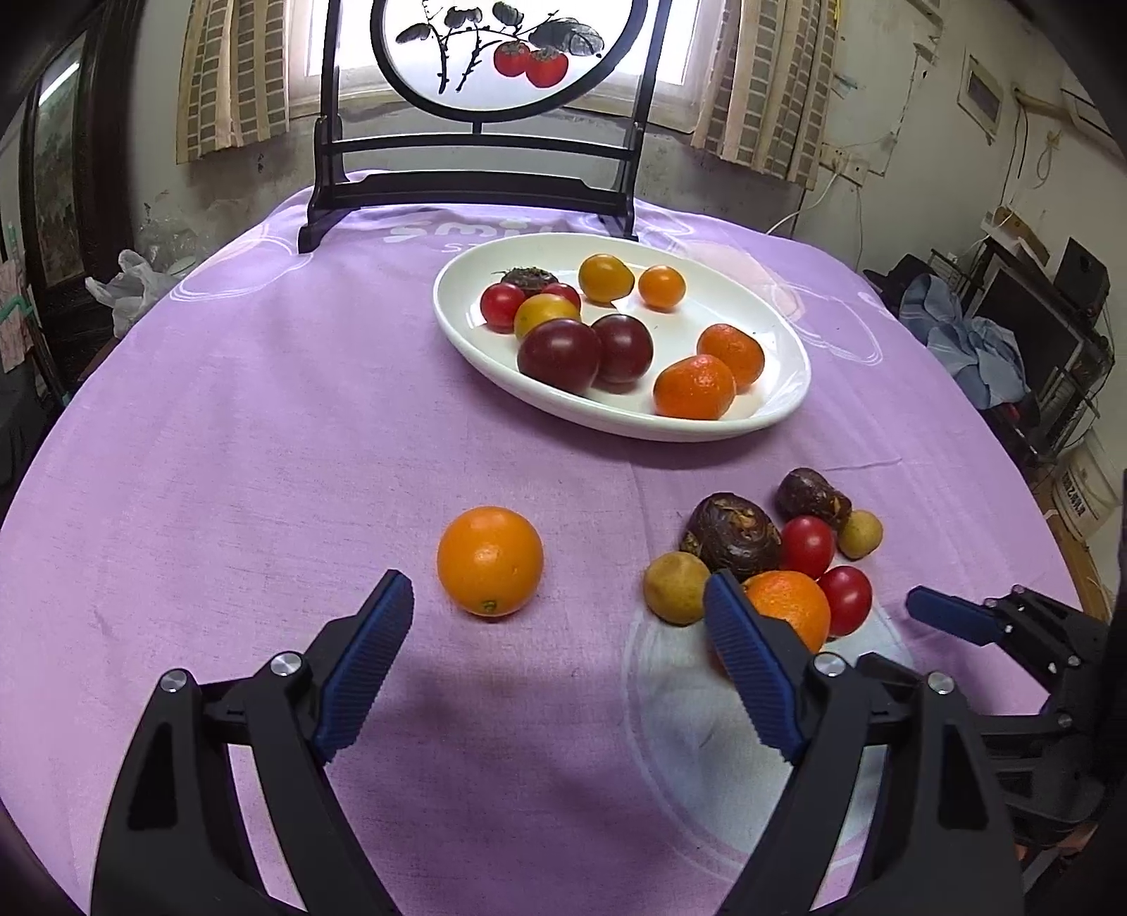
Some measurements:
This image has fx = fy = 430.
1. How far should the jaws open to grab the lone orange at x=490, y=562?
around 3.6 cm
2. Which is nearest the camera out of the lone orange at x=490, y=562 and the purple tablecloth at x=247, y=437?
the lone orange
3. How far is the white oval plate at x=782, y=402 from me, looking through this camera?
around 21.7 cm
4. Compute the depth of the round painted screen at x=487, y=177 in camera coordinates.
around 39.6 cm
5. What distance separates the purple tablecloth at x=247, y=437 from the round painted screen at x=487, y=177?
around 37.8 cm
